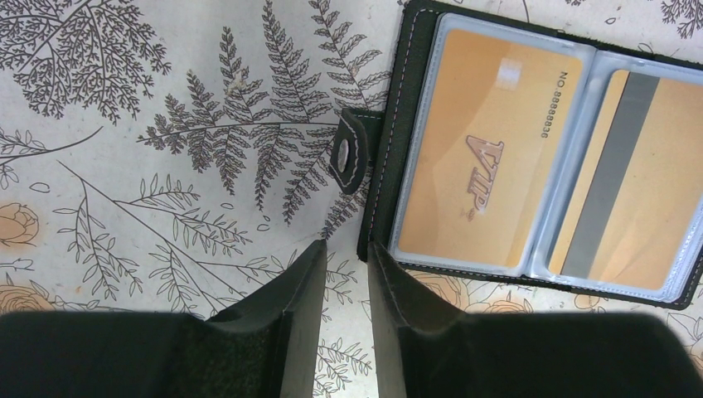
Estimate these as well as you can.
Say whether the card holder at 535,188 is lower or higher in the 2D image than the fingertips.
higher

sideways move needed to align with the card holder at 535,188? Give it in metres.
0.076 m to the right

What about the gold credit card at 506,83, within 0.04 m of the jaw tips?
nope

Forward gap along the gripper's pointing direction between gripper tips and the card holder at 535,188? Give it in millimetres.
~15 mm

